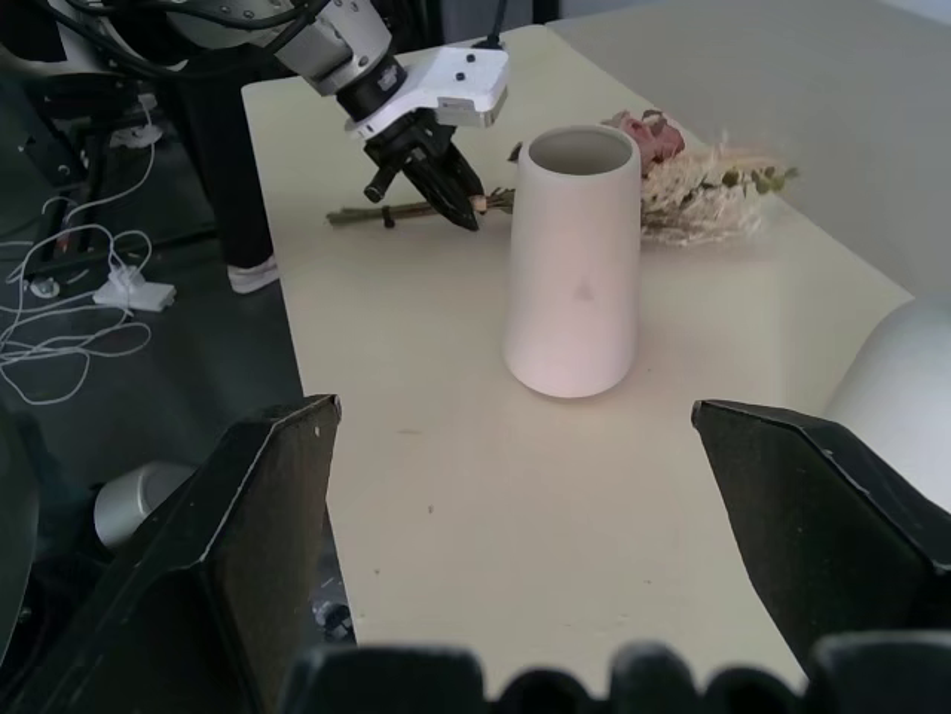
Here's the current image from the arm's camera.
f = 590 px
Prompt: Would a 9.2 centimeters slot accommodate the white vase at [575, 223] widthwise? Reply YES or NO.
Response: YES

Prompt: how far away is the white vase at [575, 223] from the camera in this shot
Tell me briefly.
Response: The white vase at [575, 223] lies at roughly 10.8 inches from the camera.

